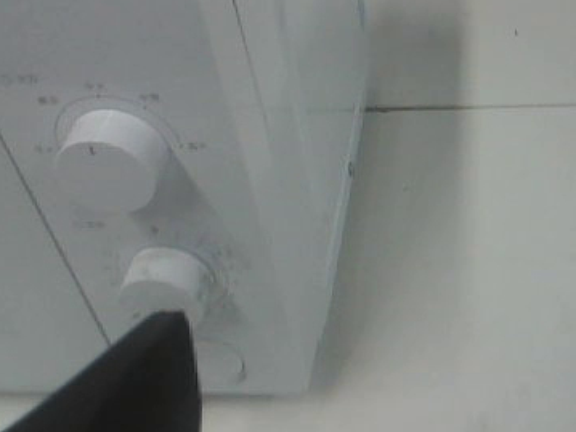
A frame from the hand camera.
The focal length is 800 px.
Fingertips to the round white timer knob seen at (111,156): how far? It's 201 mm.
